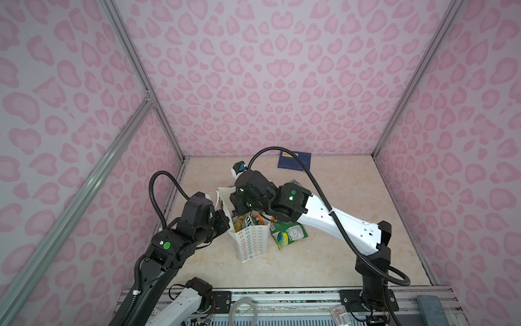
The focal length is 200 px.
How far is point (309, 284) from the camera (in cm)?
79.5
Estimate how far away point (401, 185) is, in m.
1.056
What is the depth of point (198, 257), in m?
0.854
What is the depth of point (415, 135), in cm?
95.1
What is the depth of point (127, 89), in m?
0.811
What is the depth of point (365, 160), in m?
1.218
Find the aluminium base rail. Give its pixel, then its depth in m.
(306, 306), 0.743 m
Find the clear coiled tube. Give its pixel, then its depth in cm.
(248, 300), 70.8 cm
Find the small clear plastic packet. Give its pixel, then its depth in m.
(340, 315), 0.699 m
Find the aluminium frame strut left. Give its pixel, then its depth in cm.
(146, 102), 90.2 cm
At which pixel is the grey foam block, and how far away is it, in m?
(432, 312), 0.700 m
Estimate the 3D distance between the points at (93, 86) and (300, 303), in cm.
104.0
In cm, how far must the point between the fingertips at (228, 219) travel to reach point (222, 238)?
8.1
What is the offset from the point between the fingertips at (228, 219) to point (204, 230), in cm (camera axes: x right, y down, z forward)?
-3.0, -0.7, -16.5
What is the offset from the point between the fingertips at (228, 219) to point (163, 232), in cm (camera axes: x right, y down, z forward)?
-9.8, -2.4, -24.3
